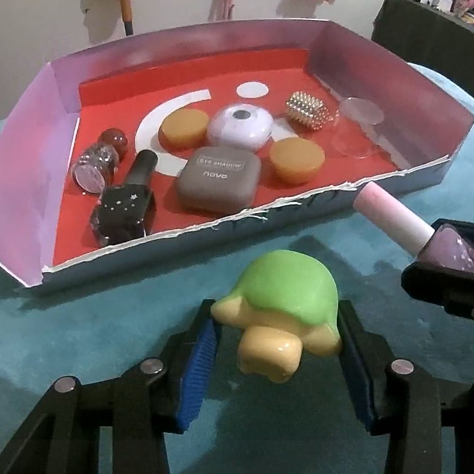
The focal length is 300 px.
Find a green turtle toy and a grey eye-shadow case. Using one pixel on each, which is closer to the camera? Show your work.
Green turtle toy: at (285, 305), depth ≈ 9.2 cm
Grey eye-shadow case: at (219, 177), depth ≈ 17.6 cm
Depths: 9.2 < 17.6
Answer: green turtle toy
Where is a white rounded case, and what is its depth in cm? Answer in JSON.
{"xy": [239, 127], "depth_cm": 20.6}
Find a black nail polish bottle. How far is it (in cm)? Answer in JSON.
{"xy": [126, 208], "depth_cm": 15.2}
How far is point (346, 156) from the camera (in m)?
0.230
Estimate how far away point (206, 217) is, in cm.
18.0
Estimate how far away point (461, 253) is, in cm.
12.5
